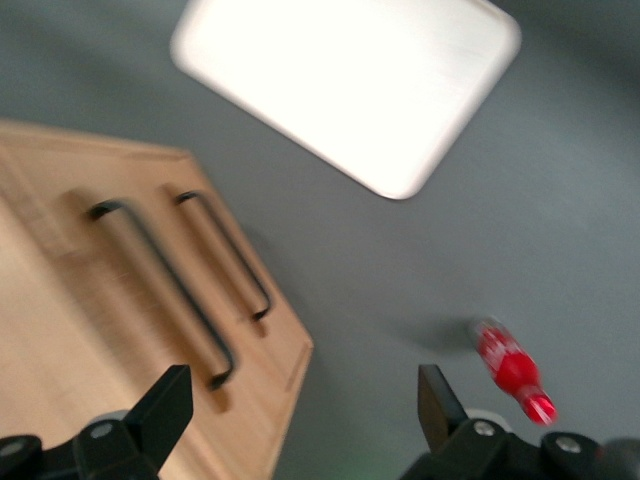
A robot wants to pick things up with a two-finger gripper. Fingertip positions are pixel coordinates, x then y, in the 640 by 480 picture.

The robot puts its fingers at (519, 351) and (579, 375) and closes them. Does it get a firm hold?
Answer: No

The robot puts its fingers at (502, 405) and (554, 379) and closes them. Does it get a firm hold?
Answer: Yes

